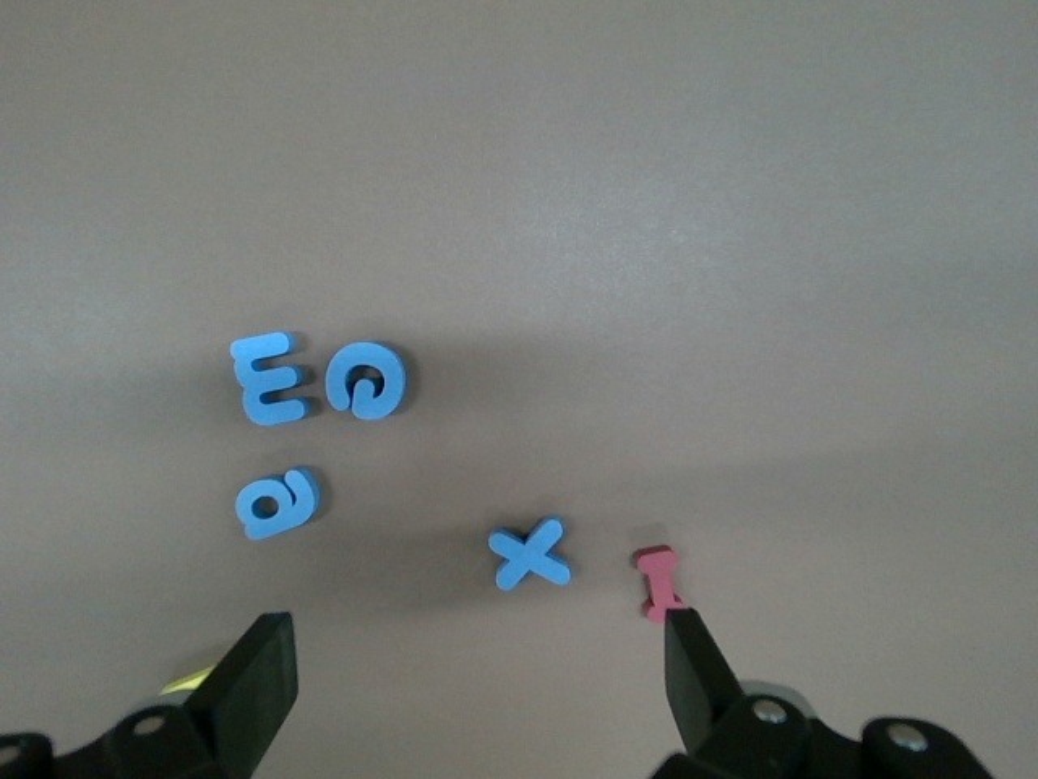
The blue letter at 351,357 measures 3.2 centimetres across.
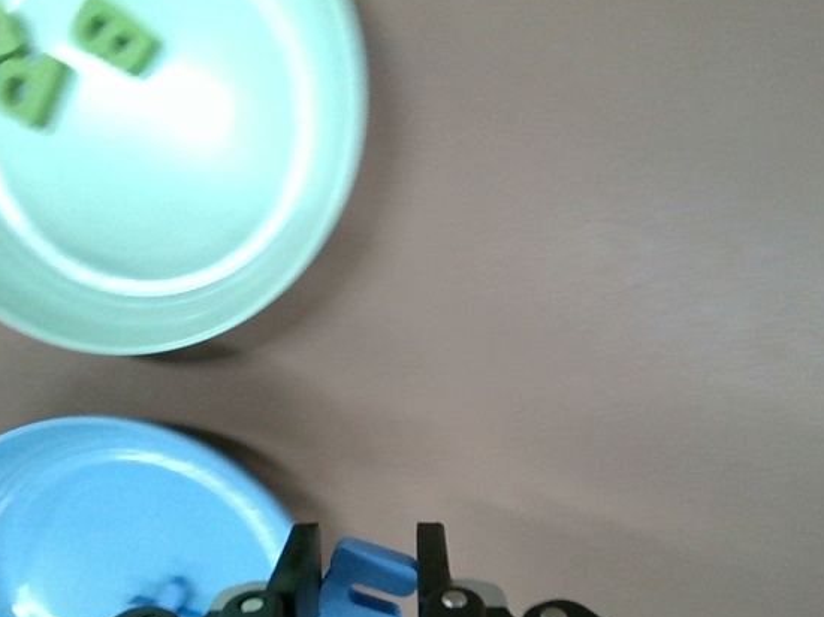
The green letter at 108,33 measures 2.1 centimetres across.
